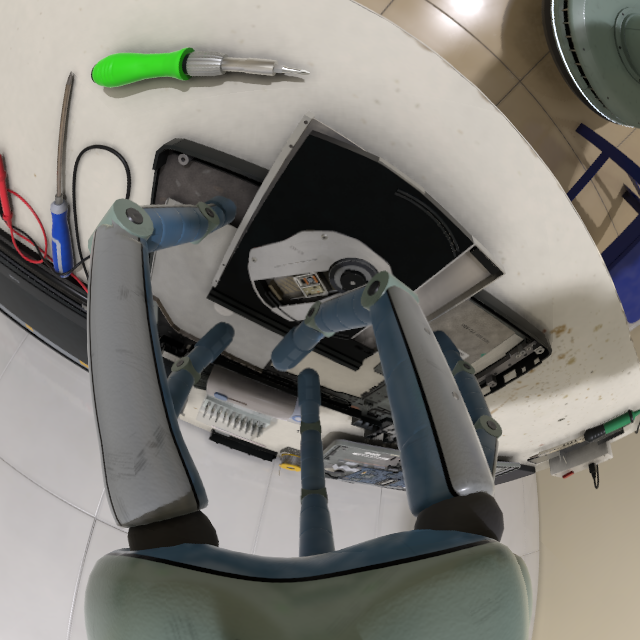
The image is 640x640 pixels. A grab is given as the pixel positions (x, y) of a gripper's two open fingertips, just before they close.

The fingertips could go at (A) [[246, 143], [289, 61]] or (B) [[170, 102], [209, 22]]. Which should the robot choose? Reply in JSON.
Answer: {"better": "B", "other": "off_balance"}

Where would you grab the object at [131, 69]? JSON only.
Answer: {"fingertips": [[190, 96], [193, 29]]}

